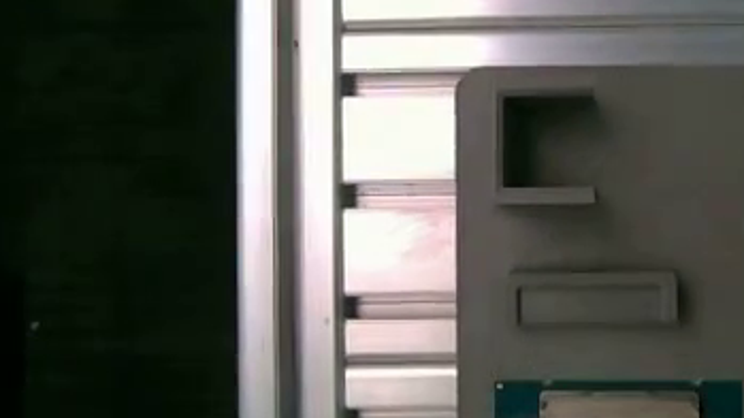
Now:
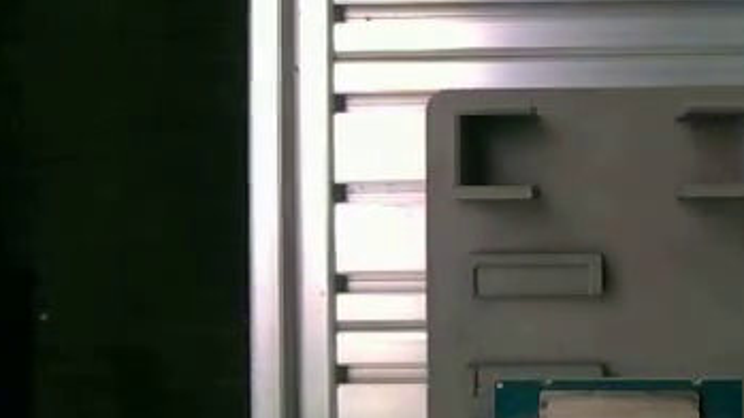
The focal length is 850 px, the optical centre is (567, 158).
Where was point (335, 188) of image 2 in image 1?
[343, 189]
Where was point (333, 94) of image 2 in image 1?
[341, 74]
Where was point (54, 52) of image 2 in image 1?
[44, 44]
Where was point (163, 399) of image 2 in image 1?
[159, 412]
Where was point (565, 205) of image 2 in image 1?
[629, 211]
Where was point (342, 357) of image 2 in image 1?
[351, 398]
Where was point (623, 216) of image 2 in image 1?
[701, 225]
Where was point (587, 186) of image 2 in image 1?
[656, 187]
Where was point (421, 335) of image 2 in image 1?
[449, 372]
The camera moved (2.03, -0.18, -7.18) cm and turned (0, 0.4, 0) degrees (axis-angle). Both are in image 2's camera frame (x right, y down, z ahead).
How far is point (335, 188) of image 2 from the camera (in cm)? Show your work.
Match in image 1: (343, 189)
Lens distortion: small
Corrected for the turn = (343, 189) rotated by (0, -0.4, 0) degrees = (337, 189)
Disparity in x = 337 - 335 = 2 px, too small to triangulate
Estimated depth ≈ 37.7 cm
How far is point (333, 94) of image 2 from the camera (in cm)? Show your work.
Match in image 1: (341, 74)
Lens distortion: small
Corrected for the turn = (341, 74) rotated by (0, -0.4, 0) degrees = (335, 74)
Disparity in y = 74 - 94 = -20 px
Pixels from centre = 74 - 158 = -84 px
Depth = (focal length × move down - pixels from centre × move ahead) / disparity = (850 × (-0.18) - (-84) × (-7.18)) / (-20) = (-153 - 603.12) / (-20) = -756.12 / (-20) = 37.8 cm
